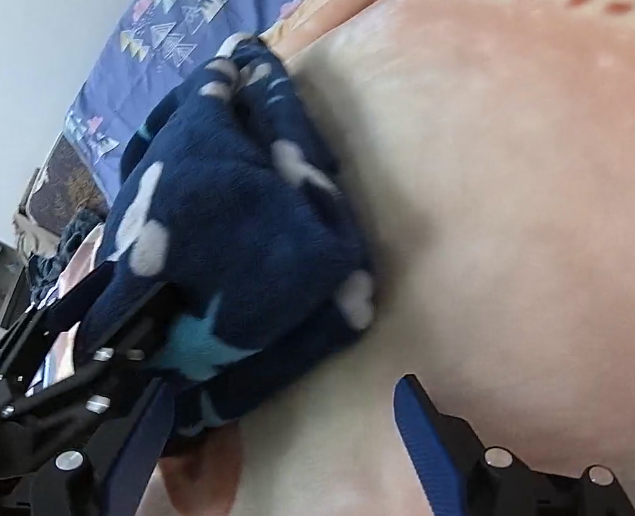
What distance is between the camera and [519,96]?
0.426 ft

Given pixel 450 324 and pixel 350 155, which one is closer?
pixel 450 324

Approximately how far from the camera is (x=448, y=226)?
138mm

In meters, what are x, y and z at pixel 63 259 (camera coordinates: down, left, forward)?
(-0.008, 0.920, 1.172)

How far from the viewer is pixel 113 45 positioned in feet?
3.18

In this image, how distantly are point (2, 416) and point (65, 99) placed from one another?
1.48m

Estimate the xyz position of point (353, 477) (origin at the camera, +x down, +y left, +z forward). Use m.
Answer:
(0.077, -0.014, 0.120)

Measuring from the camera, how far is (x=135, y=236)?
0.582 feet

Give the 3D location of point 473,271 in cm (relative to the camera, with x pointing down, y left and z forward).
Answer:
(0.4, -5.3, 12.3)

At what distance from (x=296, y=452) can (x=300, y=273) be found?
2.96 inches

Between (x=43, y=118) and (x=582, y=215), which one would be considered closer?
(x=582, y=215)

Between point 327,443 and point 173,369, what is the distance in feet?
0.25

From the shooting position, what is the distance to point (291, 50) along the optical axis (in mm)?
496

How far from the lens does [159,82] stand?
1.01 m

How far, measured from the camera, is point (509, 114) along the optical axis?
131 mm

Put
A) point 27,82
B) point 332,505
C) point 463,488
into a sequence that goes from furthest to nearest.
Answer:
point 27,82
point 332,505
point 463,488

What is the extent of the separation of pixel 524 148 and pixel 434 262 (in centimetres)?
5.5

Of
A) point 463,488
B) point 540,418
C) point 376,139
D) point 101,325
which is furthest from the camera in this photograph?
point 376,139

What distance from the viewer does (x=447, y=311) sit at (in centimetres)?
12.4

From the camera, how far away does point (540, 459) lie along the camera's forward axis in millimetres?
80

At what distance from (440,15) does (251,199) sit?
0.561 feet

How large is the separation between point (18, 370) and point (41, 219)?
1.56m

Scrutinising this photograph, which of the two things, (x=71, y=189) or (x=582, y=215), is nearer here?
(x=582, y=215)
